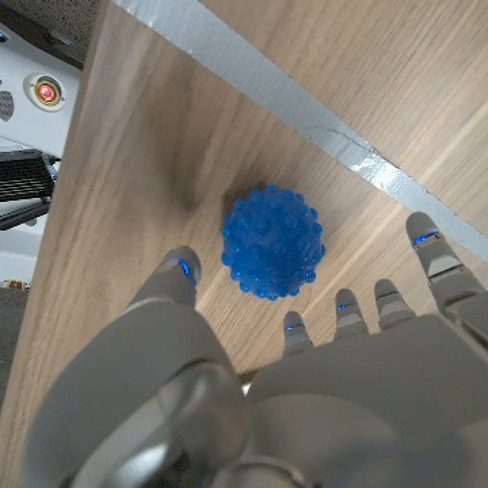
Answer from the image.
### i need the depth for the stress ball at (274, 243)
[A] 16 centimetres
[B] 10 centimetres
A

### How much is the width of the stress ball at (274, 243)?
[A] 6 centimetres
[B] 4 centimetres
A

